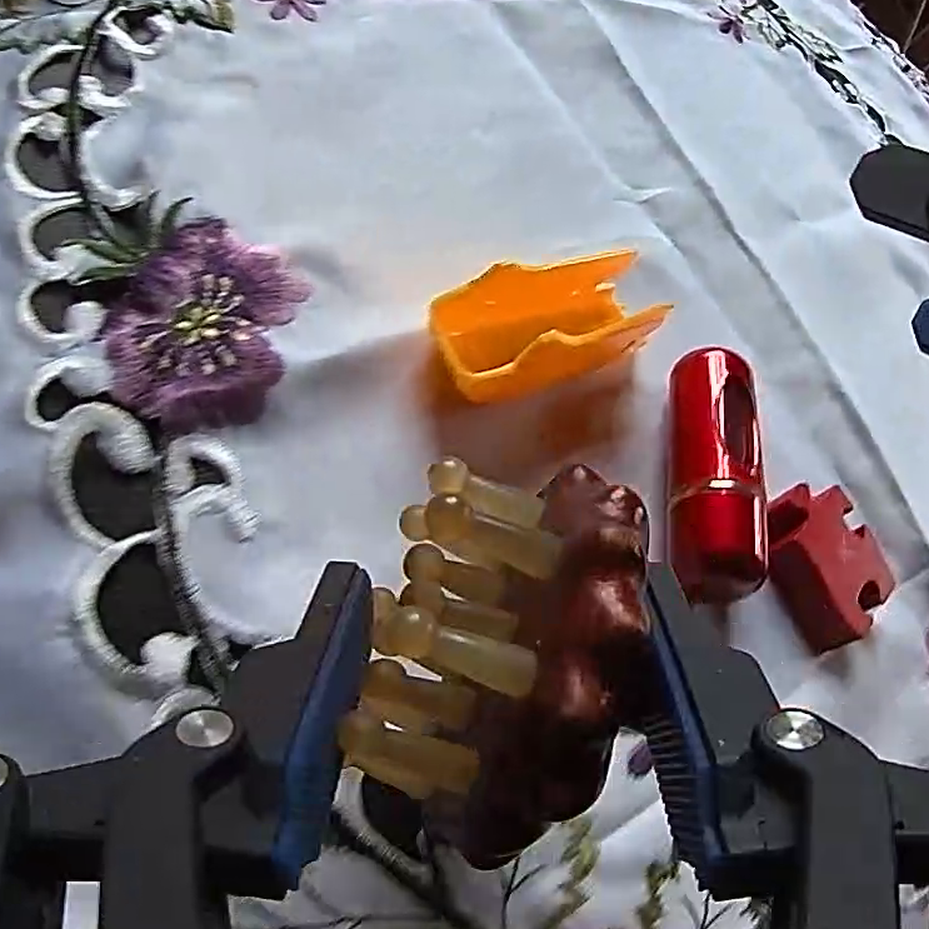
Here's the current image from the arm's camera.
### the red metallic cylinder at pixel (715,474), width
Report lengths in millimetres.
Approx. 26 mm.

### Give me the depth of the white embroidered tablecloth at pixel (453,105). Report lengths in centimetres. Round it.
Approx. 25 cm.

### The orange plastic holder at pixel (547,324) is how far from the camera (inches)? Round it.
Approx. 7 in.

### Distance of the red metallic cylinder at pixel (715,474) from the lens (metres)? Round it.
Approx. 0.19 m.

